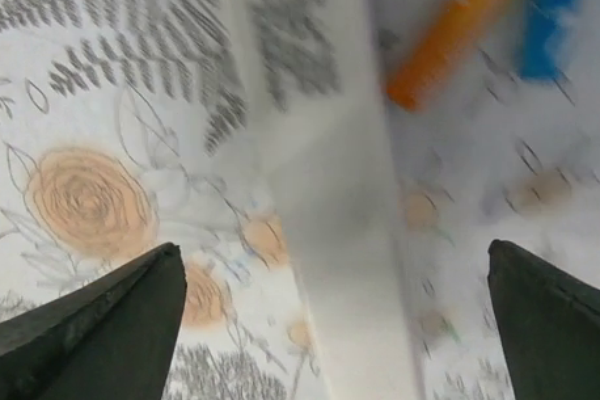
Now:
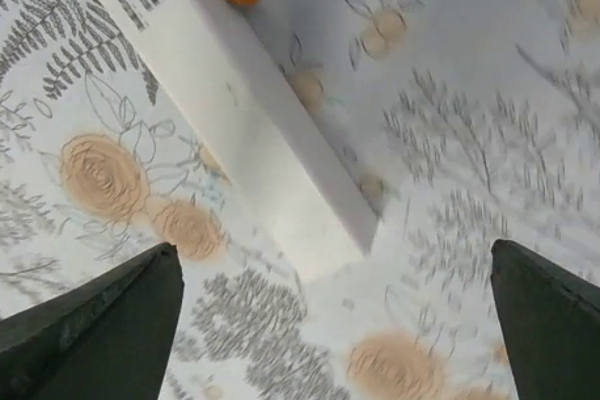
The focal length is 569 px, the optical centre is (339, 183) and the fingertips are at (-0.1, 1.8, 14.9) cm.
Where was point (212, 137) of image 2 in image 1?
[299, 232]
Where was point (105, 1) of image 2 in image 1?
[238, 53]
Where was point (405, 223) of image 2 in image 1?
[450, 366]
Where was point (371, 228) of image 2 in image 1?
[421, 366]
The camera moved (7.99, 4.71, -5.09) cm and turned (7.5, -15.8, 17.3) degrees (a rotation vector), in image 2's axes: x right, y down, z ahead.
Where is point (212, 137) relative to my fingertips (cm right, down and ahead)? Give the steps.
Match in image 1: (299, 232)
Lens distortion: small
Corrected for the turn = (299, 232) rotated by (-7.5, 15.8, -17.3) degrees = (485, 296)
Parallax in x = 485 − 212 = 273 px
Pixels from centre = 485 − 339 = 146 px
Depth = (focal length × move right − pixels from centre × move ahead) / parallax = (569 × 7.99 − 146 × (-5.09)) / 273 = (4546.31 − (-743.14)) / 273 = 5289.45 / 273 = 19.4 cm
Right of the camera = (x − centre x) × depth / focal length = (212 − 339) × 19.4 / 569 = -4.3 cm
Down from the camera = (y − centre y) × depth / focal length = (137 − 183) × 19.4 / 569 = -1.6 cm
Offset = (right, down, depth) − fingertips = (-4.3, -1.6, 19.4) − (-0.1, 1.8, 14.9) = (-4.2, -3.4, 4.5) cm
Would the fingertips close on that exact spot? no
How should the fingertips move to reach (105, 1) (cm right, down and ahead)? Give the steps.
Match in image 1: (238, 53)
Lens distortion: small
Corrected for the turn = (238, 53) rotated by (-7.5, 15.8, -17.3) degrees = (373, 142)
Parallax in x = 373 − 105 = 268 px
Pixels from centre = 373 − 339 = 34 px
Depth = (focal length × move right − pixels from centre × move ahead) / parallax = (569 × 7.99 − 34 × (-5.09)) / 268 = (4546.31 − (-173.06)) / 268 = 4719.37 / 268 = 17.6 cm
Right of the camera = (x − centre x) × depth / focal length = (105 − 339) × 17.6 / 569 = -7.2 cm
Down from the camera = (y − centre y) × depth / focal length = (1 − 183) × 17.6 / 569 = -5.6 cm
Offset = (right, down, depth) − fingertips = (-7.2, -5.6, 17.6) − (-0.1, 1.8, 14.9) = (-7.1, -7.4, 2.7) cm
Would the fingertips close on that exact spot? no
